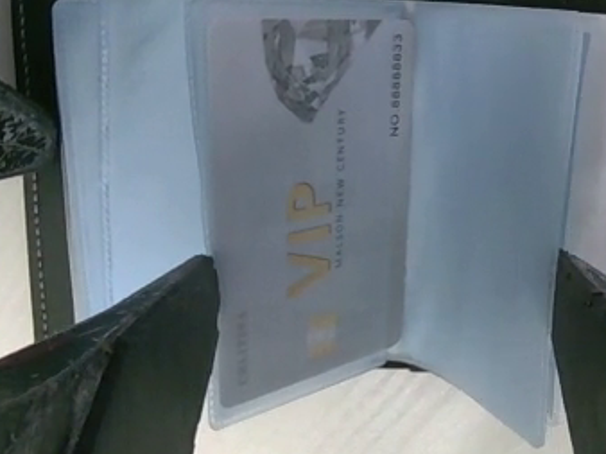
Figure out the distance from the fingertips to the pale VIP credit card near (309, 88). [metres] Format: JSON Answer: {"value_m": 0.041}
